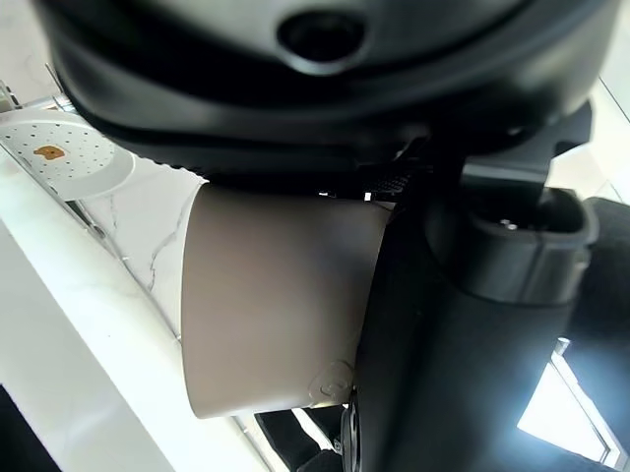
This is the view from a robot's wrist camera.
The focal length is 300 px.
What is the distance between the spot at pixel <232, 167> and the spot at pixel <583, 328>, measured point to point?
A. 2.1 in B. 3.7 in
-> B.
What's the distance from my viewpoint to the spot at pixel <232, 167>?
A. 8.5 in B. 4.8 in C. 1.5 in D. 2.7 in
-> D.
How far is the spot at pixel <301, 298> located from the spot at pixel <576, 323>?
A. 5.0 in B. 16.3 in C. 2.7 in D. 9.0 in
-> C.
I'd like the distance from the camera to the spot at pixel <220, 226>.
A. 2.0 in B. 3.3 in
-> B.
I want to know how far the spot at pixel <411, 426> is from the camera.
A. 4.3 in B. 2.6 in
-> B.
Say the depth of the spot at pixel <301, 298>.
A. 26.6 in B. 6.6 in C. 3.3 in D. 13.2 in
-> C.
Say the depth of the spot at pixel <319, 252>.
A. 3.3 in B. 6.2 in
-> A.
